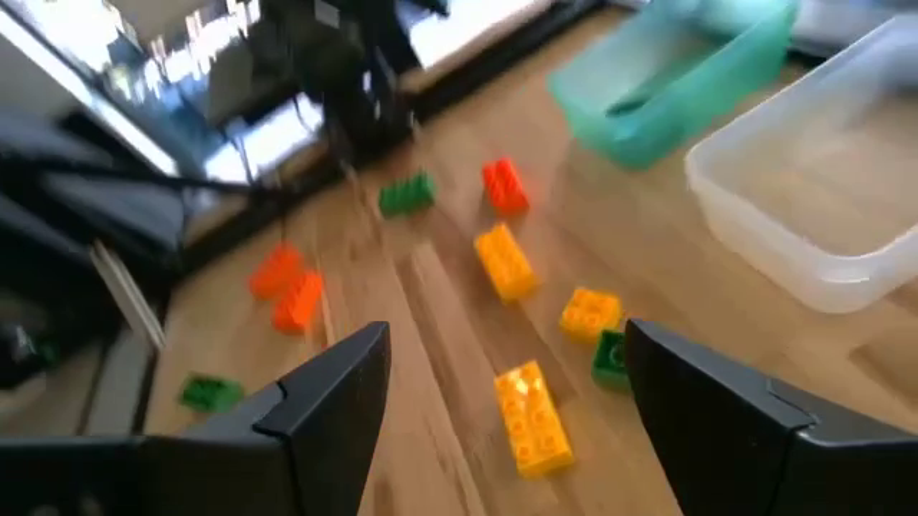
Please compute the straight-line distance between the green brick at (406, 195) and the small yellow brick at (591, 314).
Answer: Roughly 0.276 metres.
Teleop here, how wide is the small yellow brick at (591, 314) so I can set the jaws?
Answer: Approximately 0.036 metres.
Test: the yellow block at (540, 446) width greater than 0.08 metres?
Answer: nope
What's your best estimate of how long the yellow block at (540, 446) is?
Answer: Estimated 0.068 metres.
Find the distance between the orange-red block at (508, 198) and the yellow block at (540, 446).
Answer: Roughly 0.238 metres in a straight line.
